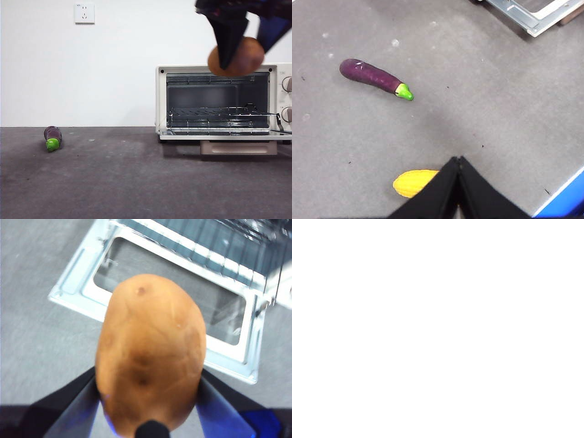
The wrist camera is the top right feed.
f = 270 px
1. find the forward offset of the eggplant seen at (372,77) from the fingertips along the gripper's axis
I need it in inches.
15.2
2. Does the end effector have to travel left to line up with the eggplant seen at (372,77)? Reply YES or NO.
YES
